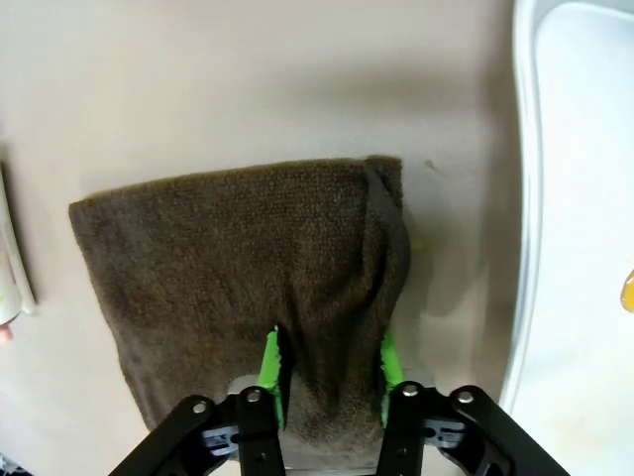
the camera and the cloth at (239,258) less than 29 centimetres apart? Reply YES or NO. YES.
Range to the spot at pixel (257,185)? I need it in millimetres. 137 millimetres.
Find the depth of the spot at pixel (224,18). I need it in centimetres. 12.5 centimetres.
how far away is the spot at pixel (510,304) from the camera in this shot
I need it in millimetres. 139 millimetres.
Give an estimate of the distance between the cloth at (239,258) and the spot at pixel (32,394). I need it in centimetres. 30.2 centimetres.
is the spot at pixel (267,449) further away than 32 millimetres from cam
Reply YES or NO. YES.
